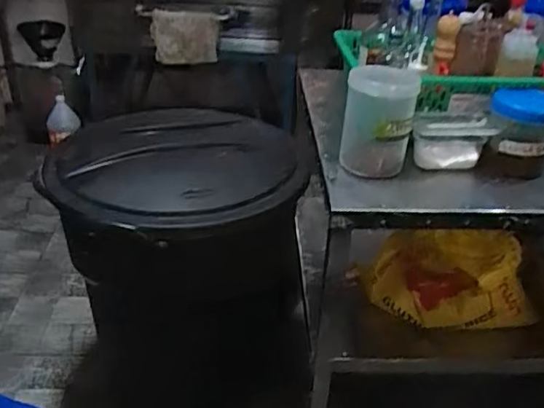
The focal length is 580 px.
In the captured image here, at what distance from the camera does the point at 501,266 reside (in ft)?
3.874

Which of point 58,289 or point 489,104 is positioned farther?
point 58,289

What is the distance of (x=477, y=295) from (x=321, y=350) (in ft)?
1.347

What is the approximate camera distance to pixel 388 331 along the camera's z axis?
1.436 metres

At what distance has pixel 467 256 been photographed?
1279mm

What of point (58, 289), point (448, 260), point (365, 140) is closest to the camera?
point (365, 140)

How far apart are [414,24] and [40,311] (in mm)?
1500

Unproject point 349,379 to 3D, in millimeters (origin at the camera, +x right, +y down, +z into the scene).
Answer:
(176, 402, 1324)

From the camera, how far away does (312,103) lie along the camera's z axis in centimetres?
136.8

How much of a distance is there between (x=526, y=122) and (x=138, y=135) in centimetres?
78.9

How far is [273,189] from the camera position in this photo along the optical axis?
1125mm

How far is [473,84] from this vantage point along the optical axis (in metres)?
1.195

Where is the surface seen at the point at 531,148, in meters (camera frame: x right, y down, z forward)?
(0.515, -0.110, 1.148)

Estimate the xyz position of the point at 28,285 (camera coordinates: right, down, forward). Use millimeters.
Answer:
(-888, 295, 2109)

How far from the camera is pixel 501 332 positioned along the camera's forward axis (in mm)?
1378

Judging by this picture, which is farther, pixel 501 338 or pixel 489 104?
pixel 501 338

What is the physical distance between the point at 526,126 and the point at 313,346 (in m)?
0.680

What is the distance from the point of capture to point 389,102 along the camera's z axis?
1022mm

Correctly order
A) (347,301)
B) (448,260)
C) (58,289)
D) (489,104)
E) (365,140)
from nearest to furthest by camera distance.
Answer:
(365,140) → (489,104) → (448,260) → (347,301) → (58,289)

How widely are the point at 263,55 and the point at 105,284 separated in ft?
5.661

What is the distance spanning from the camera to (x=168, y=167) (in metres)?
1.176

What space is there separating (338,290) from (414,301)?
0.610ft

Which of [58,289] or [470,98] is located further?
[58,289]
